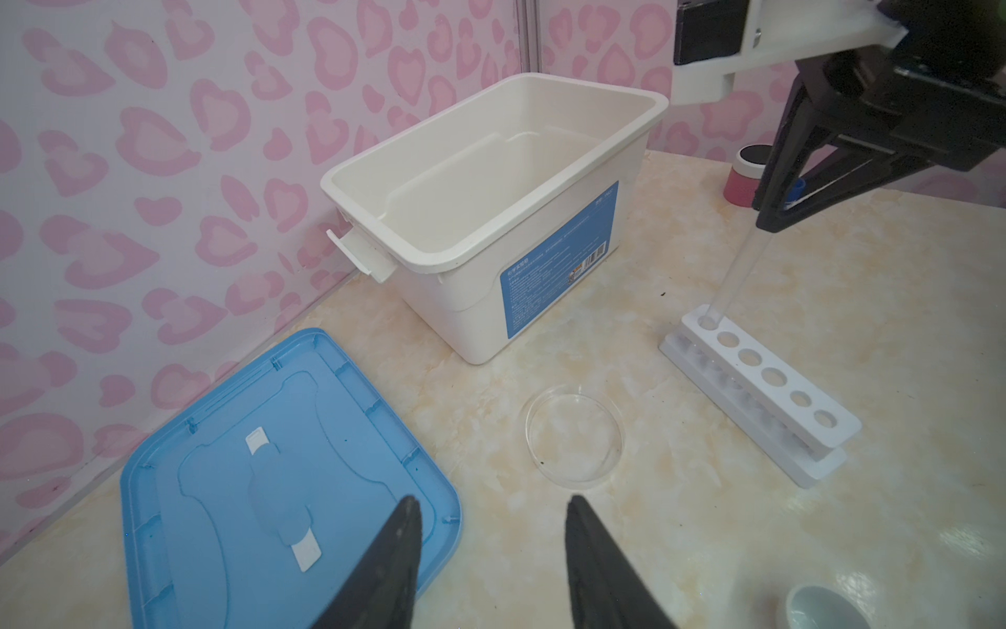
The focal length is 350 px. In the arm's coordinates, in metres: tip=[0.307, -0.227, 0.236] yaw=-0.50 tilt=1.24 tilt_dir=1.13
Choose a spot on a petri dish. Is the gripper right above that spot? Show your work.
Petri dish: at (574, 433)
Where the gripper would land: (537, 615)
Error right in the image ≈ 0.049 m
Error up in the image ≈ 0.127 m
Image right, in the arm's axes = (cos(yaw), sin(yaw)) = (cos(-0.50), sin(-0.50)) = (0.878, -0.479)
Image up, in the arm's axes = (-sin(yaw), cos(yaw)) = (0.479, 0.878)
Move = error right × image right + error up × image up = 0.049 × (0.878, -0.479) + 0.127 × (0.479, 0.878) = (0.104, 0.088) m
Goal = tip + move = (0.307, -0.227) + (0.104, 0.088) = (0.411, -0.139) m
Distance to move = √(0.104² + 0.088²) = 0.136 m
Lined up (within 0.02 m)? 0.136 ≥ 0.02, so no
